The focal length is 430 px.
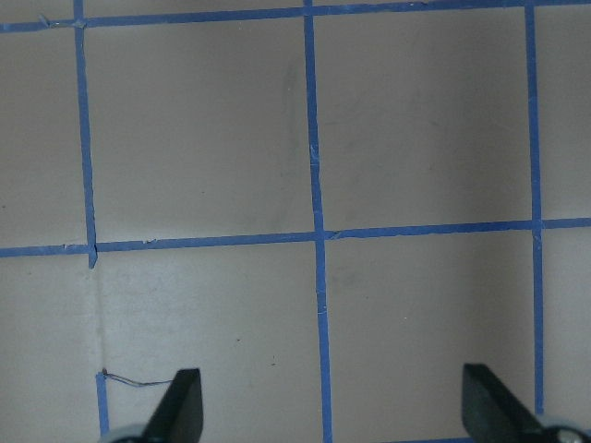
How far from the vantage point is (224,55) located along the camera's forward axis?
0.46 metres

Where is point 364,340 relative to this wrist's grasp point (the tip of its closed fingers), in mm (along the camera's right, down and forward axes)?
(62, 73, 314)

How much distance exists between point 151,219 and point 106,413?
0.729ft

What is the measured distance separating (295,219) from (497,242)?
222mm

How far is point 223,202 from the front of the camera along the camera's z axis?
0.46m

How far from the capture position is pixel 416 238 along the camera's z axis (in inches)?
18.47

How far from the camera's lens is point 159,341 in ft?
1.55

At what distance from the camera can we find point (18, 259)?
465mm

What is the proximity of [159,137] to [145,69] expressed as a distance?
2.88 inches

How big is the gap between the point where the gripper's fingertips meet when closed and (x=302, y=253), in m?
0.31

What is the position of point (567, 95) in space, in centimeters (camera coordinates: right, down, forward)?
(29.2, -13.7, 46.2)

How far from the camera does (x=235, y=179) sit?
46.3 cm

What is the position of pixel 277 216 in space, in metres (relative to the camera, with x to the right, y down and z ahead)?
(-0.022, -0.006, 0.466)

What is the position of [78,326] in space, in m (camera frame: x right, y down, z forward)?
(-0.240, 0.115, 0.470)

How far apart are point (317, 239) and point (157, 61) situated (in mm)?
255

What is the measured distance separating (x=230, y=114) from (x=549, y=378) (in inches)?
18.07

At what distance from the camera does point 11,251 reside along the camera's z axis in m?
0.46

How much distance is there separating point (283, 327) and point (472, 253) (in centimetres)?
22.3

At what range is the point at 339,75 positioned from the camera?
45.8cm

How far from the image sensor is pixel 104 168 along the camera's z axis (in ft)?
1.51

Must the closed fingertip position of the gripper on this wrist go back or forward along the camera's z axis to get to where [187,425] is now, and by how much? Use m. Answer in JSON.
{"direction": "back", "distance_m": 0.032}

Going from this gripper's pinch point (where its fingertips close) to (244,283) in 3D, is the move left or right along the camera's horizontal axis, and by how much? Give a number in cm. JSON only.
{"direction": "left", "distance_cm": 7.0}
